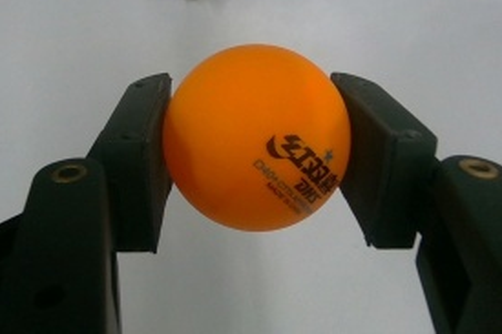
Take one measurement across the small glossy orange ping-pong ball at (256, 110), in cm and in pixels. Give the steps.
True size ≈ 4.3 cm
Edges: (256, 44), (256, 230)
Size in pixels = 230 - 44 = 186 px
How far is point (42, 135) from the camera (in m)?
0.25
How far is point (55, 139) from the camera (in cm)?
25.1
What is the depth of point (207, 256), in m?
0.23
